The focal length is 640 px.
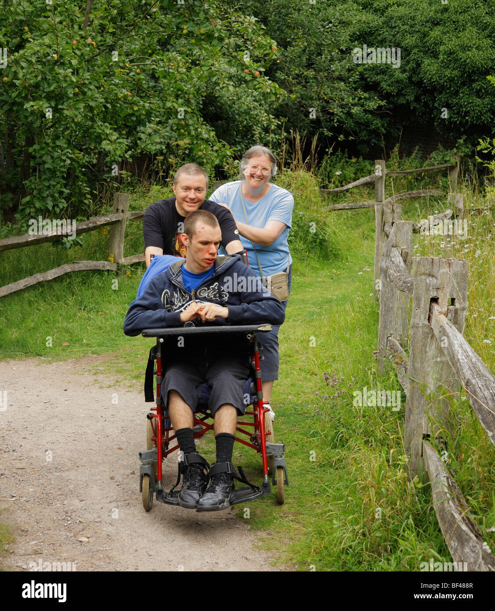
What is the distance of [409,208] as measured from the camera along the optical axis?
14758 mm

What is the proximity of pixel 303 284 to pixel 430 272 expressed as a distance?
22.4ft

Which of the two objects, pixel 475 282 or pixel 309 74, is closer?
pixel 475 282

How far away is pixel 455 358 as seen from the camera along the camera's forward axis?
105 inches

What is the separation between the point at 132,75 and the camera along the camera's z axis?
8.48 metres

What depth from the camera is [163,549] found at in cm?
327

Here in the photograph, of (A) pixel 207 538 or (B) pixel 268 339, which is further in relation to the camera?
(B) pixel 268 339

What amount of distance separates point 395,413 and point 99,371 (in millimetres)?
3358

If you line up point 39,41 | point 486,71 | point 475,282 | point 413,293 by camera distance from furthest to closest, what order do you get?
1. point 486,71
2. point 39,41
3. point 475,282
4. point 413,293

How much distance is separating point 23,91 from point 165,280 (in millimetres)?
4096

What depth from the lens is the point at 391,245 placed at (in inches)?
226

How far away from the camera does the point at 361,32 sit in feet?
55.7

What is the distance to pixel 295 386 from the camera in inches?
230

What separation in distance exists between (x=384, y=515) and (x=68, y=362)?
14.5ft

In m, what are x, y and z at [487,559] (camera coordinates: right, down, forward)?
(0.85, 0.90, 2.29)

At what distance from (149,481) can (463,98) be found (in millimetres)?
14935

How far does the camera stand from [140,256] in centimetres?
938

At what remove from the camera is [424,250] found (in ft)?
20.4

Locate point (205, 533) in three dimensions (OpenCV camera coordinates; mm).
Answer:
(-226, 1234, 3492)

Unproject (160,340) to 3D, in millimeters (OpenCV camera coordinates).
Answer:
(-489, 200, 3645)

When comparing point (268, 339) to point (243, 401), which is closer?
point (243, 401)

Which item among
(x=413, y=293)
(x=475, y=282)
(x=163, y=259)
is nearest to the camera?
(x=413, y=293)

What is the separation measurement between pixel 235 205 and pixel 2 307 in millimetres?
4023
